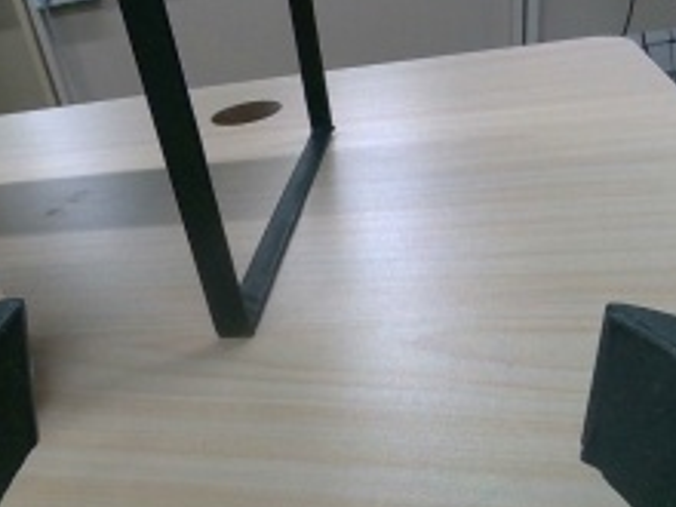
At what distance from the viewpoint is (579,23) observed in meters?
1.439

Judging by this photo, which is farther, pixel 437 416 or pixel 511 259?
pixel 511 259

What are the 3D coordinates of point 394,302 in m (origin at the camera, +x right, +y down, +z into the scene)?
(0.023, 0.021, 0.286)

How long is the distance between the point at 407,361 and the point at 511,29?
1.343 meters

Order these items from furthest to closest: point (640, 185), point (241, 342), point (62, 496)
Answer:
point (640, 185)
point (241, 342)
point (62, 496)

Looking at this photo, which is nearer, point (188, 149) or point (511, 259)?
point (188, 149)

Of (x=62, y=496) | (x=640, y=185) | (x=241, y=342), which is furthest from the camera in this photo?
(x=640, y=185)

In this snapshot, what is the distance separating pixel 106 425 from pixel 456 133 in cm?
30.8

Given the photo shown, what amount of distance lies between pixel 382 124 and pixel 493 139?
0.088m

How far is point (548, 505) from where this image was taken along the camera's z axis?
19.0cm

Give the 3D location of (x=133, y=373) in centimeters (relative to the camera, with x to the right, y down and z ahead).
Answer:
(-8.3, 4.8, 26.0)

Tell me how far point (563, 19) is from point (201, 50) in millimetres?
773

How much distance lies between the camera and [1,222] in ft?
1.389

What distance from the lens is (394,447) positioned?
0.702ft

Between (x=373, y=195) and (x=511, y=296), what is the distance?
0.125 meters

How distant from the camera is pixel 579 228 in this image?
0.326 meters

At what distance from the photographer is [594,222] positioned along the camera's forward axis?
0.330 m

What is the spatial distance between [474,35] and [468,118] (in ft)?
3.522

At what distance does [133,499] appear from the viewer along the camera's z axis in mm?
202

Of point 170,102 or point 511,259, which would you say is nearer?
point 170,102

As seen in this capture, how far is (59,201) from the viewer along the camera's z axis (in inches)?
17.45

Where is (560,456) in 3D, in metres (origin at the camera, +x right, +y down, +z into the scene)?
(0.065, 0.060, 0.205)

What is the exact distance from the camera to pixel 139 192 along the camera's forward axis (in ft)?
1.444
